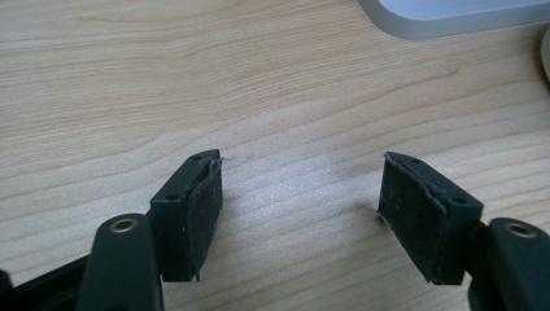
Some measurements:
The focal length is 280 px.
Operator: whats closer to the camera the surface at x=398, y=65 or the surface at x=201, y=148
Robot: The nearer one is the surface at x=201, y=148.
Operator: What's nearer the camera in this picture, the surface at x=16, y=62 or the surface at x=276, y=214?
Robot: The surface at x=276, y=214, by the look of it.
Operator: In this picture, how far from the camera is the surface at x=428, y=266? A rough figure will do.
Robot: It's roughly 3 inches from the lens.
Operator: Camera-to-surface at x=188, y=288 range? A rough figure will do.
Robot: The surface at x=188, y=288 sits about 4 inches away.
